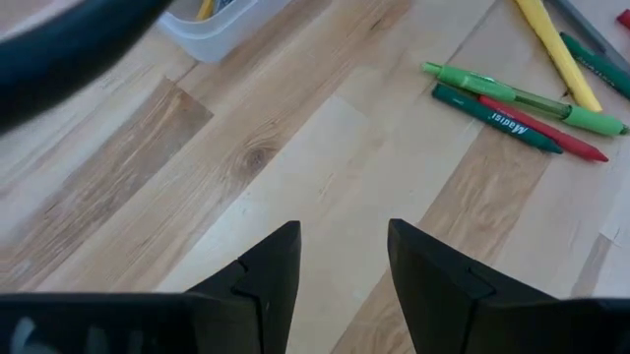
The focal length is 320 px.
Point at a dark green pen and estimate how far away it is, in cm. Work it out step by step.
Position in the image: (493, 118)
Opposite edges: (434, 87), (562, 152)
Apparent size = √((562 − 434)² + (152 − 87)²) = 144 px
True size ≈ 9.0 cm
Depth = focal length × true size ÷ apparent size = 320 × 9.0 ÷ 144 = 20.0 cm
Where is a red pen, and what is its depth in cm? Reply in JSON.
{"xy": [578, 146], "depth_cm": 19.9}
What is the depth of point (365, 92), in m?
0.201
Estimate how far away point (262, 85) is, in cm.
19.6
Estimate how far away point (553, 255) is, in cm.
18.2
